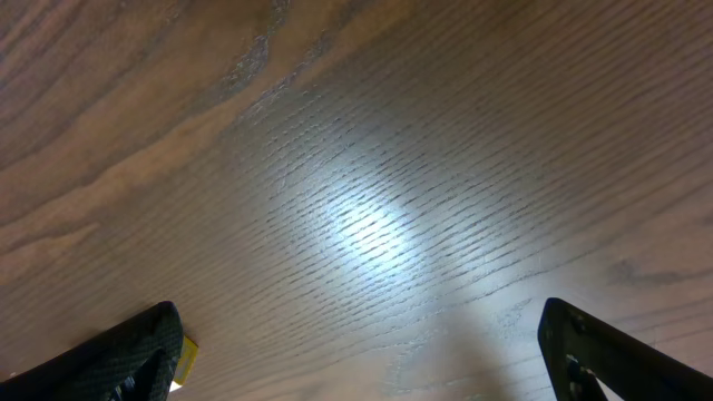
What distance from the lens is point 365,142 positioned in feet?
0.58

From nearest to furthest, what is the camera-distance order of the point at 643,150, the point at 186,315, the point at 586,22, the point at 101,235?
the point at 586,22
the point at 643,150
the point at 101,235
the point at 186,315

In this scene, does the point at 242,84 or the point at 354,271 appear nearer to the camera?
the point at 242,84

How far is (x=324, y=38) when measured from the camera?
0.511 ft

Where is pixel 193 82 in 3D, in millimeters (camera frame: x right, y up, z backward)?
(-74, 53, -166)

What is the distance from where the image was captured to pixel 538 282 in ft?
0.70

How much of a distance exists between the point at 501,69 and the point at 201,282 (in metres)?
0.20

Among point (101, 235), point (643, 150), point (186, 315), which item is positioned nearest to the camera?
point (643, 150)

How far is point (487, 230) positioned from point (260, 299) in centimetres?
14.2

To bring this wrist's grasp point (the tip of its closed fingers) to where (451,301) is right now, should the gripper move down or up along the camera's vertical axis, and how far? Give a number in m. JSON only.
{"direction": "down", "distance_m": 0.028}

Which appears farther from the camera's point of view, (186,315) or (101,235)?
(186,315)

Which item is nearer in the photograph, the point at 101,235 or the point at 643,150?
the point at 643,150

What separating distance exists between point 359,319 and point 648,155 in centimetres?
18.1

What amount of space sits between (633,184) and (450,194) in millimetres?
93

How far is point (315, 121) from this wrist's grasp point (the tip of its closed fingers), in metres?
0.11

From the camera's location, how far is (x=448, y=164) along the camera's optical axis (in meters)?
0.18

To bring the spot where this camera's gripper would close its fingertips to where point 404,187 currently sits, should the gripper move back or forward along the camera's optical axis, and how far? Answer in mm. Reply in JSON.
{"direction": "forward", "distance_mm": 93}

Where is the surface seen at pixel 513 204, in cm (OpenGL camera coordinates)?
(8.4, -0.3, -19.1)

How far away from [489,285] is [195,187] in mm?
177

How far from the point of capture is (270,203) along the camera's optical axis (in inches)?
7.63

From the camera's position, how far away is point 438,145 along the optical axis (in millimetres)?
176

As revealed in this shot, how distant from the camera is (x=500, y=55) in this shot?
15.7 cm

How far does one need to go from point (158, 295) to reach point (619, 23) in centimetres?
28.1

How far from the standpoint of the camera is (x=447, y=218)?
0.641 feet

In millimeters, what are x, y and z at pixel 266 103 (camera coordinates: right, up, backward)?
(-40, 45, -169)

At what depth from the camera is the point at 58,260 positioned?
21.5cm

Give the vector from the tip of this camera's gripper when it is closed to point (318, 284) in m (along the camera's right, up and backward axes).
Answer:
(-0.021, -0.017, -0.124)
